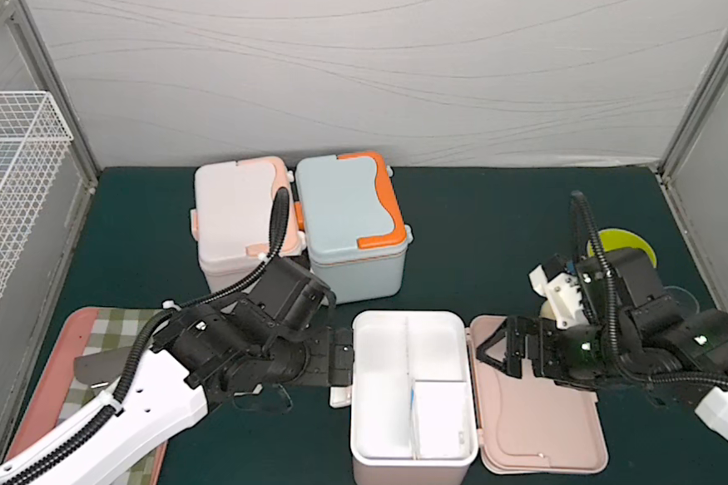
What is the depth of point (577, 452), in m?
0.786
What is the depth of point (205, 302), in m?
0.581
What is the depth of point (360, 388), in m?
0.818
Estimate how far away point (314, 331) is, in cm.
68.3
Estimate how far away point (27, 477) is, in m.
0.419
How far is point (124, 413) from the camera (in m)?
0.470
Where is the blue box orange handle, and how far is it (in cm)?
(362, 238), 93.3 cm
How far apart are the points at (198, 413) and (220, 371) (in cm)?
3.9
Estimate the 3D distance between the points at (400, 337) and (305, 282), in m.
0.339
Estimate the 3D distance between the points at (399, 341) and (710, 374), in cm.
44.5
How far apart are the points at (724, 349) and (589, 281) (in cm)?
12.6
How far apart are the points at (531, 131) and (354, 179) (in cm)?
41.5
